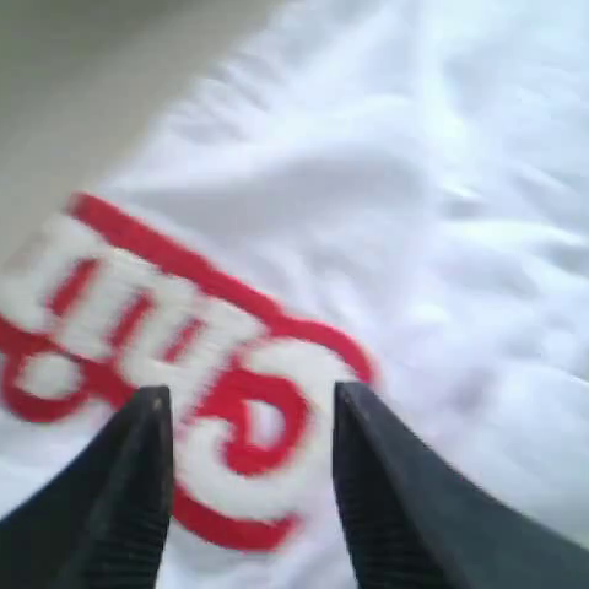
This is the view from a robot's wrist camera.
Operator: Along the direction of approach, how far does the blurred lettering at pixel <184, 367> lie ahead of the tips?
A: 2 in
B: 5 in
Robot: B
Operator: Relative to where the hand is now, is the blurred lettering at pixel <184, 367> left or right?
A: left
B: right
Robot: A
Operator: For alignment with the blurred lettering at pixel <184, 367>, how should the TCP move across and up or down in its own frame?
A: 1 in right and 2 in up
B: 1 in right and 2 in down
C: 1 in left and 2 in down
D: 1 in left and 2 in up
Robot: C
